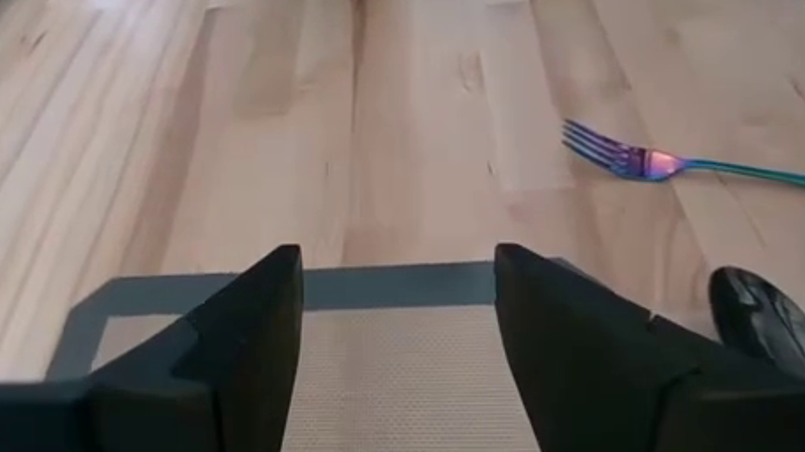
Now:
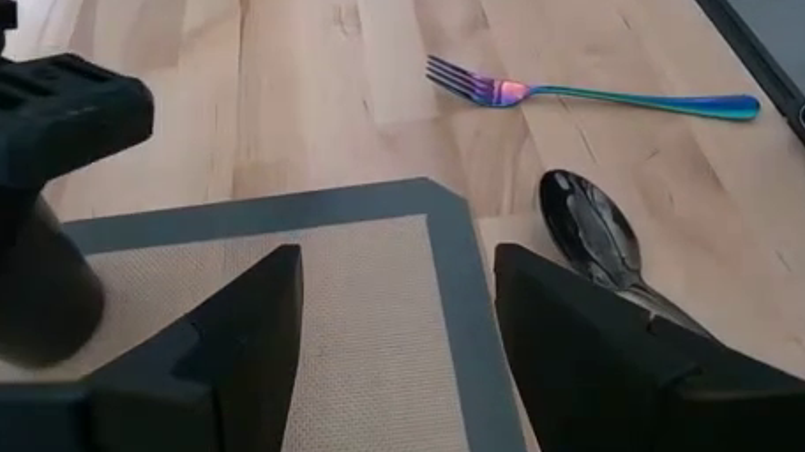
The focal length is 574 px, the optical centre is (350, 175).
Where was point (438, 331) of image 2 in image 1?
hidden
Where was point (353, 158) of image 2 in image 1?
[477, 229]
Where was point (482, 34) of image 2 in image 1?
[623, 96]
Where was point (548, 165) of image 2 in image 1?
[710, 254]
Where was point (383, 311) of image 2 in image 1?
[514, 417]
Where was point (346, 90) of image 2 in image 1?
[468, 152]
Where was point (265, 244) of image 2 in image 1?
[375, 319]
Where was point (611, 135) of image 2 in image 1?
[788, 223]
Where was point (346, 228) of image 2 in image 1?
[469, 311]
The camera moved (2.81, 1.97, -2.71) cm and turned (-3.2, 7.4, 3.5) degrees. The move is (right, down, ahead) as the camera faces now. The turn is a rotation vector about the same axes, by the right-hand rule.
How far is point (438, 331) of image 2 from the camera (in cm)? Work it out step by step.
Match in image 1: hidden, so can't triangulate
Estimated depth ≈ 28.6 cm
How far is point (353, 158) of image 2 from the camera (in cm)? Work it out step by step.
Match in image 1: (477, 229)
Lens distortion: small
Corrected for the turn = (477, 229) rotated by (3.2, -7.4, -3.5) degrees = (403, 191)
Disparity in x = 403 − 353 = 50 px
Pixels from centre = 403 − 350 = 53 px
Depth = (focal length × move right − pixels from centre × move ahead) ÷ disparity = (574 × 2.81 − 53 × (-2.71)) ÷ 50 = (1612.94 − (-143.63)) ÷ 50 = 1756.57 ÷ 50 = 35.1 cm
